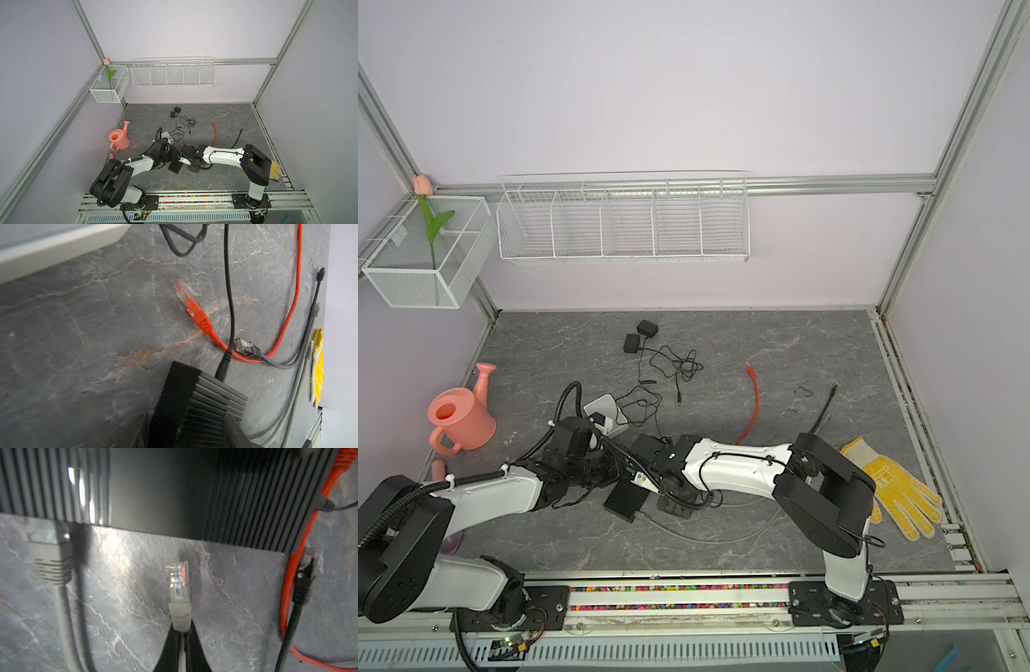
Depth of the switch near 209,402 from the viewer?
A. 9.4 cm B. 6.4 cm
A

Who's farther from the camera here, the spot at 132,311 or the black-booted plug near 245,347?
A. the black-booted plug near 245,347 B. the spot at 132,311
A

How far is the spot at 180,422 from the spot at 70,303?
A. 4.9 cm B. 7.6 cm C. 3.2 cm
B

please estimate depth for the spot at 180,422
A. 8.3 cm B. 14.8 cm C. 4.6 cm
A

